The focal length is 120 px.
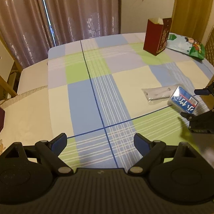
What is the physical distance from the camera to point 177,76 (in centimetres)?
38.6

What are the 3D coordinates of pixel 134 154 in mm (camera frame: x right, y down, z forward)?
(61, 105, 251)

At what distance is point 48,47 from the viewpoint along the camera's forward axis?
119.1cm

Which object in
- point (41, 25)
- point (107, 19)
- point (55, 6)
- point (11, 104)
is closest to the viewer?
point (11, 104)

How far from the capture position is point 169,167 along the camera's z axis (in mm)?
57

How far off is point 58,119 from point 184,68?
1.633 feet

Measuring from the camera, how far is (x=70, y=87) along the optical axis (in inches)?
13.89

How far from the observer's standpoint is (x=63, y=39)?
1197 millimetres

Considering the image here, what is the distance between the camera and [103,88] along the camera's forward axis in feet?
1.15

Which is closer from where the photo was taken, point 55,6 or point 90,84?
point 90,84

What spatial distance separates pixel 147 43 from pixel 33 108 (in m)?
0.67

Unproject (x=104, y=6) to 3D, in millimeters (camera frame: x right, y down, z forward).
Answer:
(-11, -1084, 997)

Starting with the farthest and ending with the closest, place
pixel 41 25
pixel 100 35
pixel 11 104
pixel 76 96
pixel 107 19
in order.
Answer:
pixel 100 35, pixel 107 19, pixel 41 25, pixel 11 104, pixel 76 96

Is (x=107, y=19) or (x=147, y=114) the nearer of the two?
(x=147, y=114)

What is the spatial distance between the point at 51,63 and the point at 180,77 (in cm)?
48.8

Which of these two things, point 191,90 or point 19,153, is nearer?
point 19,153

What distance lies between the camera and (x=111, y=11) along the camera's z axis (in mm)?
1062

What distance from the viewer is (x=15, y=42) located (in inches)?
36.17

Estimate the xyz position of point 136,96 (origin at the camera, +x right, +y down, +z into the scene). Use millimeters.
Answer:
(82, -29, 336)

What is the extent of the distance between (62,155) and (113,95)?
203mm

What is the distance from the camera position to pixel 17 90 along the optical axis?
77.0 cm

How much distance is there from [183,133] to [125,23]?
1298mm

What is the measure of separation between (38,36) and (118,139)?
1.37 m
